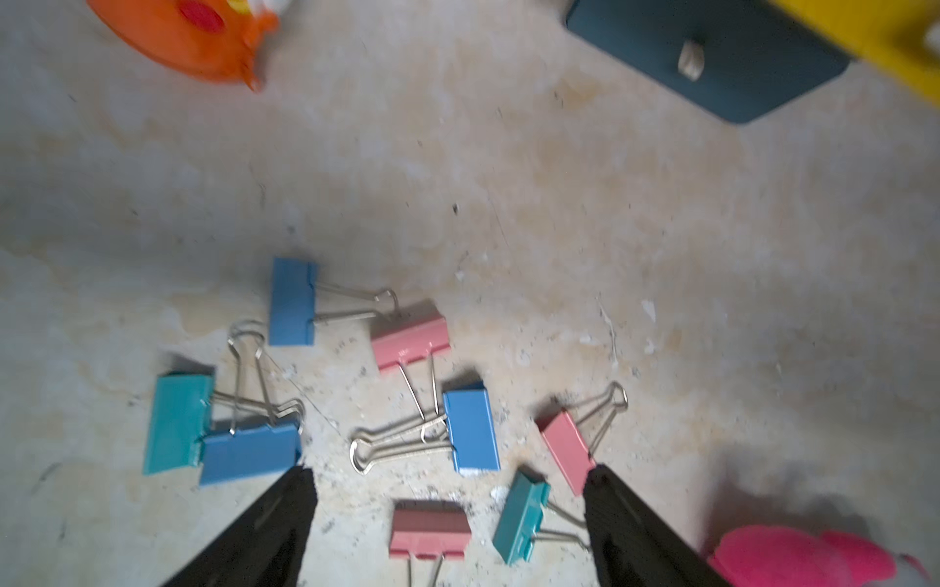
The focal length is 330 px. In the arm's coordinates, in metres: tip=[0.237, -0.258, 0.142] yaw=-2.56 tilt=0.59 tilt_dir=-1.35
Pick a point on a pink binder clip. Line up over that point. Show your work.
Pink binder clip: pixel (429, 532)
Where the gripper would land: (410, 390)
Offset right in the picture ≈ 0.011 m
Offset up in the picture ≈ -0.082 m
Picture right, in the arm's axes = (cos(yaw), sin(yaw)) = (cos(-2.56), sin(-2.56)) = (-0.836, -0.549)
Picture up, in the arm's axes = (-sin(yaw), cos(yaw)) = (0.549, -0.836)
Move = offset right * picture right + offset up * picture up = 0.011 * (-0.836, -0.549) + (-0.082) * (0.549, -0.836) = (-0.054, 0.063) m
New position = tip + move = (0.237, -0.258) + (-0.054, 0.063) = (0.183, -0.195) m
Length of the move = sqrt((-0.054)^2 + 0.063^2) = 0.083 m
Already lined up (within 0.02 m)? 0.083 >= 0.02, so no
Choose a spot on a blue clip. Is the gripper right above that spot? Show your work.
Blue clip: pixel (465, 402)
Where the gripper would land: (410, 390)
Offset right in the picture ≈ 0.035 m
Offset up in the picture ≈ -0.007 m
Picture right, in the arm's axes = (cos(yaw), sin(yaw)) = (cos(-2.56), sin(-2.56)) = (-0.836, -0.549)
Picture up, in the arm's axes = (-sin(yaw), cos(yaw)) = (0.549, -0.836)
Move = offset right * picture right + offset up * picture up = 0.035 * (-0.836, -0.549) + (-0.007) * (0.549, -0.836) = (-0.033, -0.013) m
New position = tip + move = (0.237, -0.258) + (-0.033, -0.013) = (0.204, -0.271) m
Length of the move = sqrt((-0.033)^2 + (-0.013)^2) = 0.035 m
Lined up (within 0.02 m)? 0.035 >= 0.02, so no
